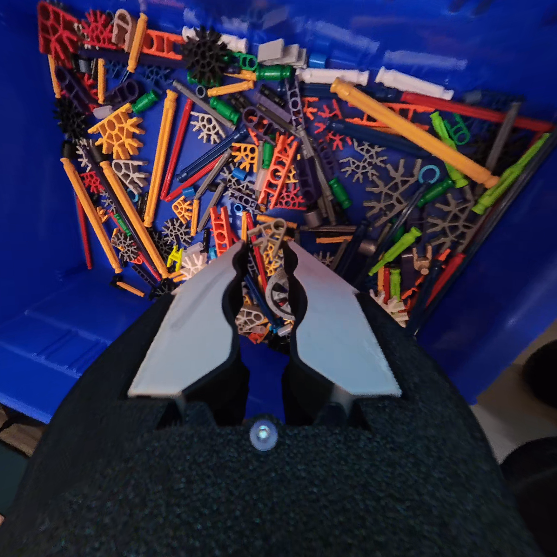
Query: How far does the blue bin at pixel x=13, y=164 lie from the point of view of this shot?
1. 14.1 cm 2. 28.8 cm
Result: 1
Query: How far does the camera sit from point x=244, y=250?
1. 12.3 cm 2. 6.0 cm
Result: 1
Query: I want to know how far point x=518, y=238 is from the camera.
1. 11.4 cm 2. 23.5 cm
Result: 1
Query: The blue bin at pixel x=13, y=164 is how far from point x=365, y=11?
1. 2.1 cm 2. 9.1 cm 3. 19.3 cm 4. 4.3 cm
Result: 3
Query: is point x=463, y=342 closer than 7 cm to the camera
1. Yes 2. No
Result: 2
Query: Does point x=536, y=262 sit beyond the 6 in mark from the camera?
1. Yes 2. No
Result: 2
